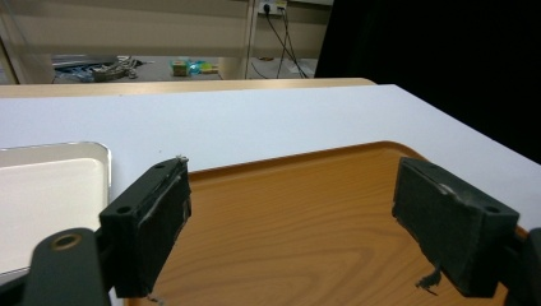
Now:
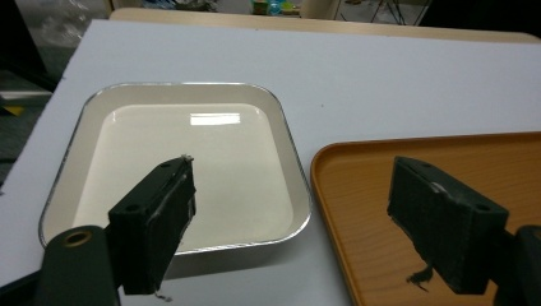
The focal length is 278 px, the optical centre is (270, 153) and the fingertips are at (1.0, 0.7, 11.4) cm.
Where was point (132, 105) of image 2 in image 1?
out of view
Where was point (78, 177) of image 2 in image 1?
out of view
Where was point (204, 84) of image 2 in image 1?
[42, 146]
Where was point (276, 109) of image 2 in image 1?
[106, 159]
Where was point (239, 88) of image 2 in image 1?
[77, 146]
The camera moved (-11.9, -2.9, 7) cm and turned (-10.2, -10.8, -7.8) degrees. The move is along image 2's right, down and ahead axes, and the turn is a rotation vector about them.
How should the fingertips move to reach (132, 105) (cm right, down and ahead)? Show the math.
In image 1: out of view, so can't triangulate
Estimated depth ≈ 24.9 cm
Right of the camera = (x − centre x) × depth / focal length = (132 − 270) × 24.9 / 278 = -12.4 cm
Down from the camera = (y − centre y) × depth / focal length = (105 − 153) × 24.9 / 278 = -4.3 cm
Offset = (right, down, depth) − fingertips = (-12.4, -4.3, 24.9) − (1.0, 0.7, 11.4) = (-13.4, -5.0, 13.5) cm
Between the fingers? no
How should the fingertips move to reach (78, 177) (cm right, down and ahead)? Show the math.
In image 1: out of view, so can't triangulate
Estimated depth ≈ 18.5 cm
Right of the camera = (x − centre x) × depth / focal length = (78 − 270) × 18.5 / 278 = -12.8 cm
Down from the camera = (y − centre y) × depth / focal length = (177 − 153) × 18.5 / 278 = 1.6 cm
Offset = (right, down, depth) − fingertips = (-12.8, 1.6, 18.5) − (1.0, 0.7, 11.4) = (-13.8, 0.9, 7.1) cm
Between the fingers? no
